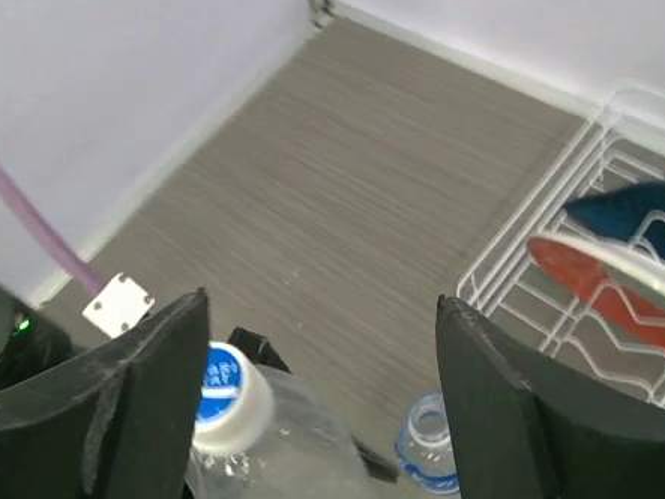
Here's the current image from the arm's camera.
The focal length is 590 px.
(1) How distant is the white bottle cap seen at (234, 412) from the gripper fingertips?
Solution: around 5.1 cm
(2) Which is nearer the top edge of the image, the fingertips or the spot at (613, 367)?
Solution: the fingertips
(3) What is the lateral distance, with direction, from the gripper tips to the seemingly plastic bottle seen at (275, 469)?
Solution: left: 1.6 cm
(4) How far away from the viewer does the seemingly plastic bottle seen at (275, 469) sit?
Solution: around 20.3 cm
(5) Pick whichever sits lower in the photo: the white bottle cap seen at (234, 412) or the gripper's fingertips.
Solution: the white bottle cap seen at (234, 412)
